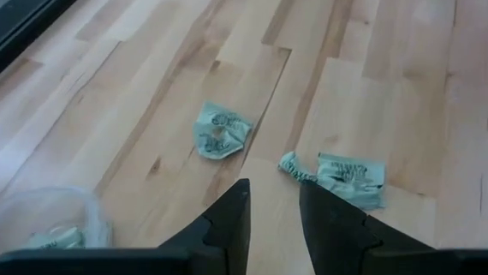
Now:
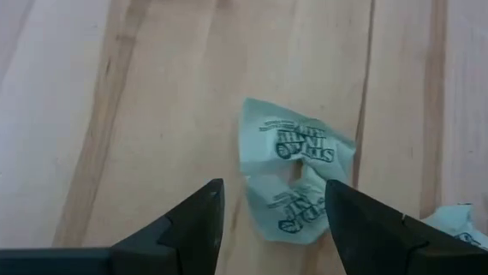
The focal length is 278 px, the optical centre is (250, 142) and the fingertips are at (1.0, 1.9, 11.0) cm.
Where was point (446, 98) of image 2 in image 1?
[309, 113]
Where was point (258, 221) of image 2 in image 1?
[196, 144]
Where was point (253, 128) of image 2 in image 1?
[206, 113]
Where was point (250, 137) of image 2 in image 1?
[203, 116]
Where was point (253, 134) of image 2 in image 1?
[205, 115]
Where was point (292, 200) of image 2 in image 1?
[214, 139]
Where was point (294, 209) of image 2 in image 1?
[212, 141]
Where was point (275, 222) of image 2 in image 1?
[203, 146]
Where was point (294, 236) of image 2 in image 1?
[210, 153]
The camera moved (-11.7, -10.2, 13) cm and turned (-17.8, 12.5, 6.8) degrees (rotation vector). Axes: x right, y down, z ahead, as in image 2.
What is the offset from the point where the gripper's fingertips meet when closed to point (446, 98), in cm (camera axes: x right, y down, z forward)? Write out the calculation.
In image 1: (309, 113)
Lens distortion: small
Without the rotation = (309, 113) rotated by (17.8, -12.5, -6.8) degrees = (240, 17)
Disparity in x = 240 - 446 = -206 px
Pixels from centre = 240 - 250 = -10 px
Depth = (focal length × move right - pixels from centre × move ahead) / disparity = (278 × (-11.7) - (-10) × 13) / (-206) = (-3252.6 - (-130)) / (-206) = -3122.6 / (-206) = 15.2 cm
Right of the camera ≈ 10.9 cm
Down from the camera ≈ -2.4 cm
Offset = (right, down, depth) - fingertips = (10.9, -2.4, 15.2) - (1.0, 1.9, 11.0) = (9.9, -4.3, 4.2) cm
Is that point where the fingertips would close? no
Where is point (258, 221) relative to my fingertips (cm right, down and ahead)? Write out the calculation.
In image 1: (196, 144)
Lens distortion: small
Without the rotation = (196, 144) rotated by (17.8, -12.5, -6.8) degrees = (120, 63)
Disparity in y = 63 - 221 = -158 px
Pixels from centre = 63 - 142 = -79 px
Depth = (focal length × move down - pixels from centre × move ahead) / disparity = (278 × (-10.2) - (-79) × 13) / (-158) = (-2835.6 - (-1027)) / (-158) = -1808.6 / (-158) = 11.4 cm
Right of the camera = (x - centre x) × depth / focal length = (258 - 250) × 11.4 / 278 = 0.3 cm
Down from the camera = (y - centre y) × depth / focal length = (221 - 142) × 11.4 / 278 = 3.2 cm
Offset = (right, down, depth) - fingertips = (0.3, 3.2, 11.4) - (1.0, 1.9, 11.0) = (-0.7, 1.3, 0.4) cm
Is that point where the fingertips would close? maybe
